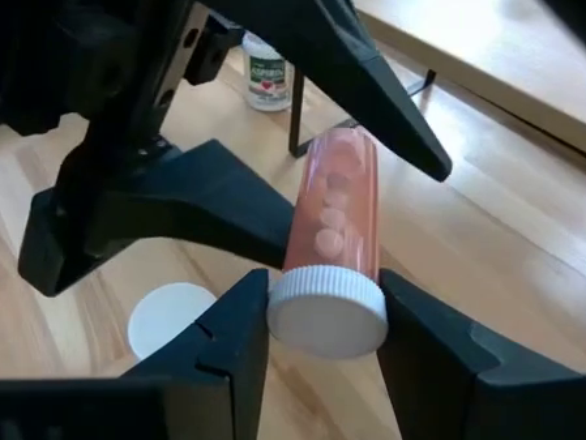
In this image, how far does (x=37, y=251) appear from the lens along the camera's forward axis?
133 mm

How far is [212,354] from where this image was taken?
6.4 cm

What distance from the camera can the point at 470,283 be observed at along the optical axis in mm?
294

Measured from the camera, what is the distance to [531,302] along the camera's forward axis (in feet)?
0.940

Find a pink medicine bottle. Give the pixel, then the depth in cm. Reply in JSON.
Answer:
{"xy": [330, 216], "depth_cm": 9.8}

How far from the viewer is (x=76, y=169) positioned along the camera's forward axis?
122mm

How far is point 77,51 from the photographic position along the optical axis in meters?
0.094

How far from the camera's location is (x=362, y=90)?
9.5 centimetres

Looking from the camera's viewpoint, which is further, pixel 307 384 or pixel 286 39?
pixel 307 384

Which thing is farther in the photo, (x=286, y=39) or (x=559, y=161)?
(x=559, y=161)

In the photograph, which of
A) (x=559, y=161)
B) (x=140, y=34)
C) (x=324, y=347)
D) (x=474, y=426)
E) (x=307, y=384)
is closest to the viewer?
(x=474, y=426)

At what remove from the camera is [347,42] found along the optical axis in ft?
0.303

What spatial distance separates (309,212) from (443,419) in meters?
0.053

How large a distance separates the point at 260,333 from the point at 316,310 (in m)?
0.012

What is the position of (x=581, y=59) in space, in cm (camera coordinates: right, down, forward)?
(14.9, -8.3, 21.7)

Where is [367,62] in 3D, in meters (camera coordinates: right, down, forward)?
(0.017, -0.035, 0.095)

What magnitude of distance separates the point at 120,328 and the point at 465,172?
298 mm

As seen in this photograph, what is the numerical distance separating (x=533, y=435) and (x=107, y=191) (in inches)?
4.28
